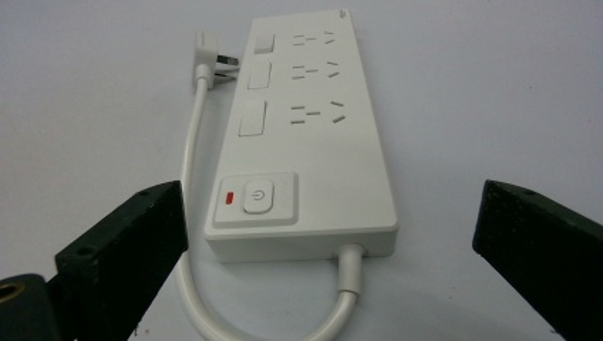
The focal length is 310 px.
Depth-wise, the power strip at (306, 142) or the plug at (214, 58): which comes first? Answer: power strip
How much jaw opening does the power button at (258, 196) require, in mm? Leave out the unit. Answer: 12
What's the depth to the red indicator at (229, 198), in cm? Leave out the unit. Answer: 14.3
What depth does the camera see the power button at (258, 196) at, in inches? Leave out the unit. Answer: 5.6
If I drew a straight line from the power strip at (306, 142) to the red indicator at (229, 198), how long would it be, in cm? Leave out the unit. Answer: 5.0
